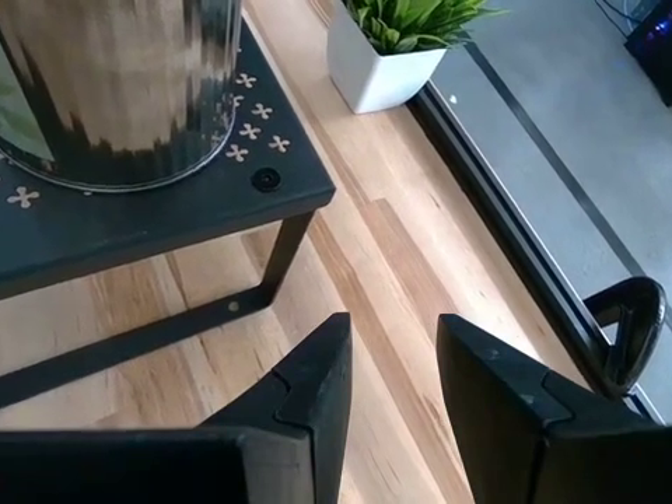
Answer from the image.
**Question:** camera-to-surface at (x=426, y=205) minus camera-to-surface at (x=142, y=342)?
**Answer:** 9.8 cm.

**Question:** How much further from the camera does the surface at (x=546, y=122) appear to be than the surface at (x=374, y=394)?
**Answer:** Roughly 156.8 cm.

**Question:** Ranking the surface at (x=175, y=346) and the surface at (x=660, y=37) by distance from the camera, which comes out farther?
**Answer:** It would be the surface at (x=660, y=37).

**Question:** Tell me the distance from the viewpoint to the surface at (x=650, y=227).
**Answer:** The camera is 173.5 cm from the surface at (x=650, y=227).

